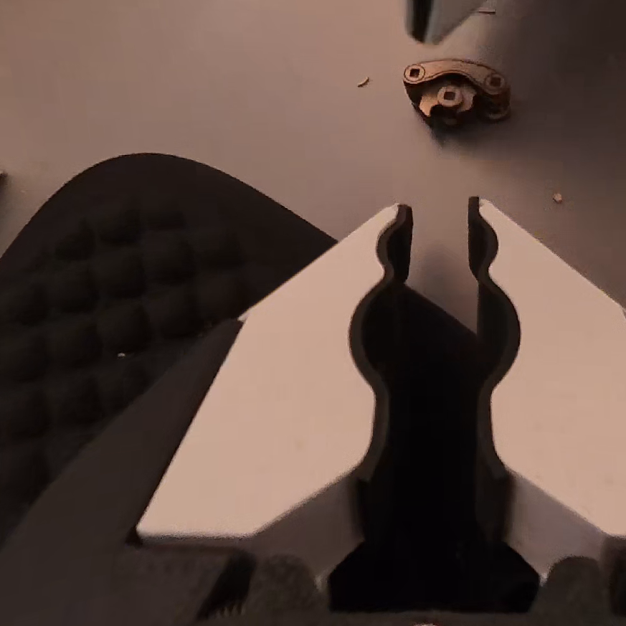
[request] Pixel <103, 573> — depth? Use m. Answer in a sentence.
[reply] Pixel <103, 573> appears at a camera distance of 0.070 m.
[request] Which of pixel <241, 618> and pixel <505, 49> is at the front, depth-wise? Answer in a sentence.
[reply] Of pixel <241, 618> and pixel <505, 49>, the shallower in depth is pixel <241, 618>.
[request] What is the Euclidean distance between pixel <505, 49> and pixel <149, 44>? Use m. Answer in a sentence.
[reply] The segment joining pixel <505, 49> and pixel <149, 44> has a length of 0.128 m.
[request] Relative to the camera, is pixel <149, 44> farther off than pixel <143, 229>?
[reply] Yep.
